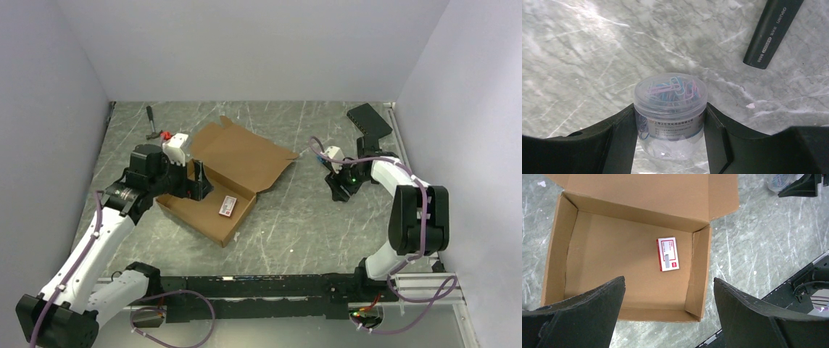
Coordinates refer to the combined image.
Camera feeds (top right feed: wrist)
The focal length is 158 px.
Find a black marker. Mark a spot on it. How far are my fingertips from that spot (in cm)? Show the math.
Where the fingertips would meet: pixel (672, 106), depth ≈ 14.9 cm
Black marker: pixel (771, 31), depth ≈ 13.5 cm
Forward = object depth - fingertip depth = 13.5 - 14.9 = -1.4 cm
Right of the fingertips ≈ 8.7 cm
Down from the fingertips ≈ -6.6 cm
Distance = sqrt(forward^2 + right^2 + down^2) = sqrt((-1.4)^2 + 8.7^2 + (-6.6)^2) = 11.0 cm
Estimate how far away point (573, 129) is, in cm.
20.0
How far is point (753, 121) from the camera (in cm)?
18.5
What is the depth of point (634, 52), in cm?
16.0
